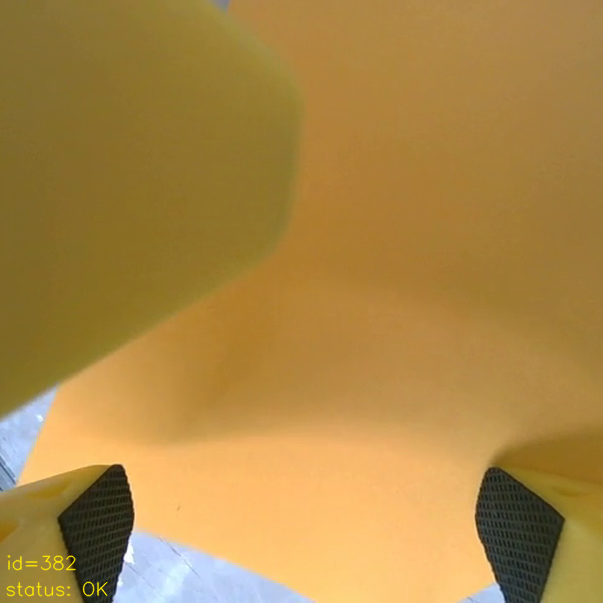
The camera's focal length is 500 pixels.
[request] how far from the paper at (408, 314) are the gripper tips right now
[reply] Distance is 3.8 centimetres.
